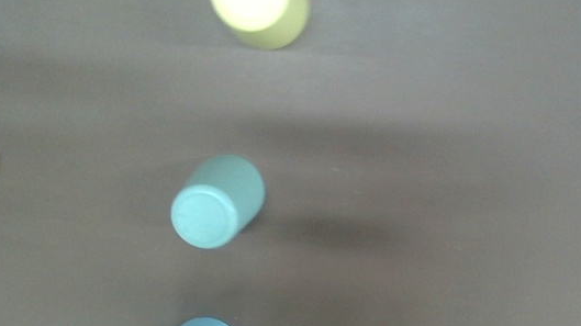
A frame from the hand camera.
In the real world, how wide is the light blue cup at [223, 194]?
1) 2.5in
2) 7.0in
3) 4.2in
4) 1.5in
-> 1) 2.5in
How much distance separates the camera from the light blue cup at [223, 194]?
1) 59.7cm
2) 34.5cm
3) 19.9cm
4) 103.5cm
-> 2) 34.5cm
